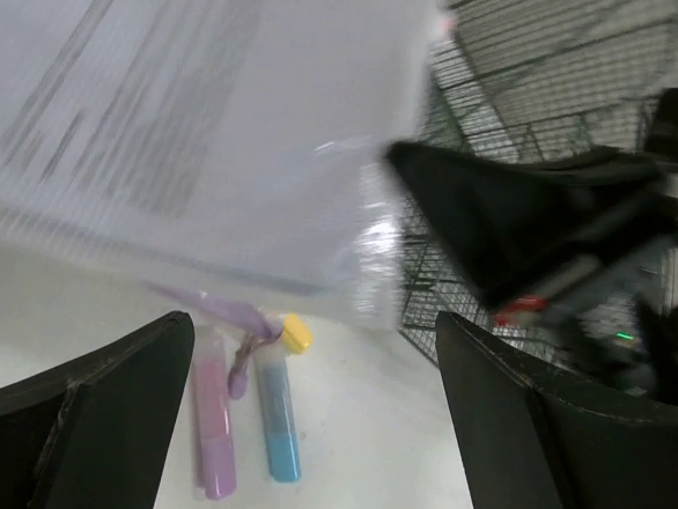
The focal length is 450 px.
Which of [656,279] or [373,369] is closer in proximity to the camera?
[656,279]

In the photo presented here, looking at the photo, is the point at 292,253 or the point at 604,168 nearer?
the point at 292,253

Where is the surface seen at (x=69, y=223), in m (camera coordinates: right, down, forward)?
(-0.098, -0.011, 0.163)

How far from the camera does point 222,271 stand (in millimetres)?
171

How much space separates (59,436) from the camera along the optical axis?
74 mm

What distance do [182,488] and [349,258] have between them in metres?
0.23

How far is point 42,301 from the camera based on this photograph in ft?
0.80

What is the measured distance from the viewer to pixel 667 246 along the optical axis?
0.20m

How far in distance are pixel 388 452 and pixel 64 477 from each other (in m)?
0.47

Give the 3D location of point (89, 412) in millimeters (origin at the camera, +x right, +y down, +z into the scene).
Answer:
(-47, 30, 84)

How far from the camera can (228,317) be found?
1.107 ft

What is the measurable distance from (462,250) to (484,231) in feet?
0.04

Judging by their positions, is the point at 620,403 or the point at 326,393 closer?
the point at 620,403

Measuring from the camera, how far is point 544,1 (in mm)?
588

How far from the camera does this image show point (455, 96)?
24.16 inches

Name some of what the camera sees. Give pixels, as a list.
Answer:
- pouch (189, 124)

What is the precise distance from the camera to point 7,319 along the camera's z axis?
23.1cm

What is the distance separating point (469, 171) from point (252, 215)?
9.6 cm
